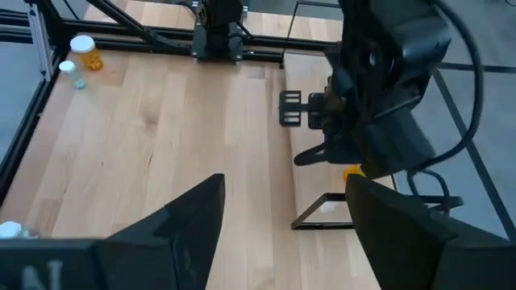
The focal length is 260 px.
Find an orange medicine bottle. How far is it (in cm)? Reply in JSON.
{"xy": [83, 47], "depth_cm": 54.5}
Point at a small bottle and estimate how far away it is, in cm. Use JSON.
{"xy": [67, 65], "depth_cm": 52.4}
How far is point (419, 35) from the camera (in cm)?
20.7
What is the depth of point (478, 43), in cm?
223.1
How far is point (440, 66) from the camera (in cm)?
201.5
